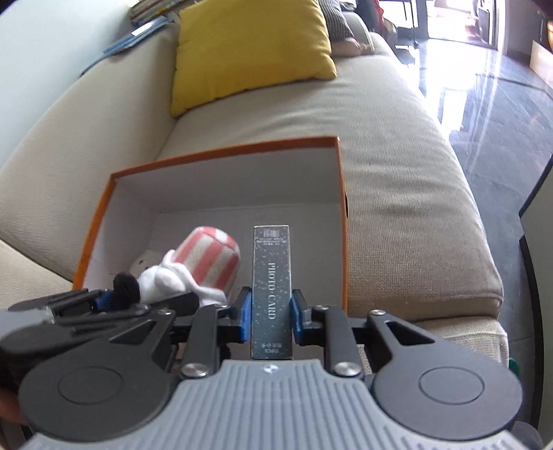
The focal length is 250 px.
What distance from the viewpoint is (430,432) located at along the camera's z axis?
35mm

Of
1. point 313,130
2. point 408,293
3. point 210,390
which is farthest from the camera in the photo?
point 313,130

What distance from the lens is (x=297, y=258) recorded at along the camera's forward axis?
0.302 meters

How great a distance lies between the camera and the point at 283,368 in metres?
0.061

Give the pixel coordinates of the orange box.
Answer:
(221, 152)

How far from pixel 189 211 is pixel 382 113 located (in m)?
0.371

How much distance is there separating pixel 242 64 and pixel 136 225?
1.483ft

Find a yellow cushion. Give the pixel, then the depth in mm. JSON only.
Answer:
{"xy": [249, 48], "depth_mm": 488}

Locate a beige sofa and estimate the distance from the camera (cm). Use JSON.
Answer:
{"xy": [397, 172], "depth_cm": 33.0}

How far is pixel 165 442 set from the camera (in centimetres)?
3.5

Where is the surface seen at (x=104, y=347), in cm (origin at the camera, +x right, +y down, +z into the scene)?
(-5.0, 3.1, 6.1)

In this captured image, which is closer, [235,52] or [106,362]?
[106,362]

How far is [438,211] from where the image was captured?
29.1 cm

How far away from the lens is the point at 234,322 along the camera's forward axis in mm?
95

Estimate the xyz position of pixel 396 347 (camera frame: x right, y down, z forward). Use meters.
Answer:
(0.036, 0.031, 0.065)

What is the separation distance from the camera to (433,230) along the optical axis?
0.281 meters

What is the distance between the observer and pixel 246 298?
119 mm

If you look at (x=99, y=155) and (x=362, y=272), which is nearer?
(x=362, y=272)

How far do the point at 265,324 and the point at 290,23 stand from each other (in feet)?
2.130

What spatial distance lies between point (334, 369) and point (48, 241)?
0.483 metres
